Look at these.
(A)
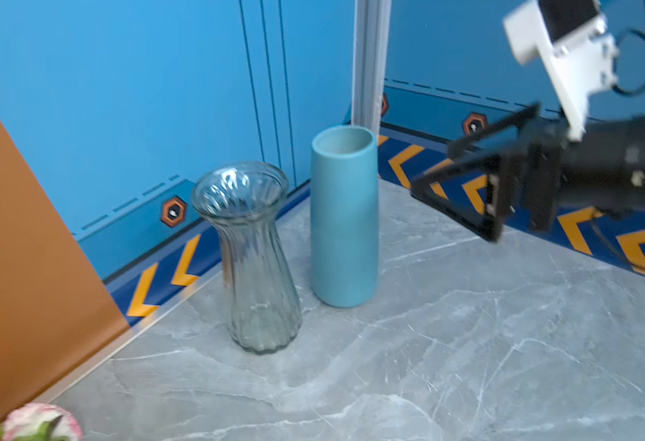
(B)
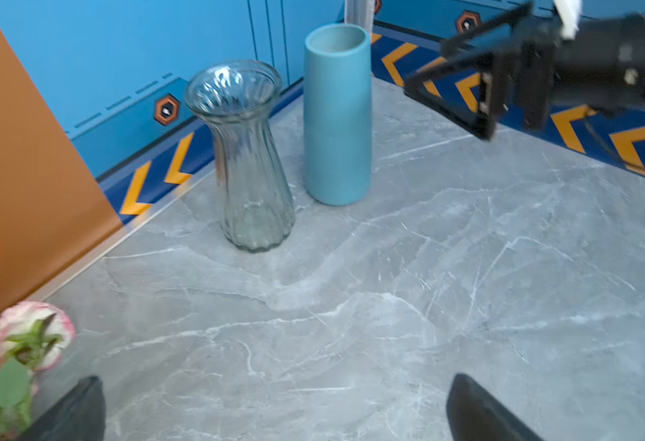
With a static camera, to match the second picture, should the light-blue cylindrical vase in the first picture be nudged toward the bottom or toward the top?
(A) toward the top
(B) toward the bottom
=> A
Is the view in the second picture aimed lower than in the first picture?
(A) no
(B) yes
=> B
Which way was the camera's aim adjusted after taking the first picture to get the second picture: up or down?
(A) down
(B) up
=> A
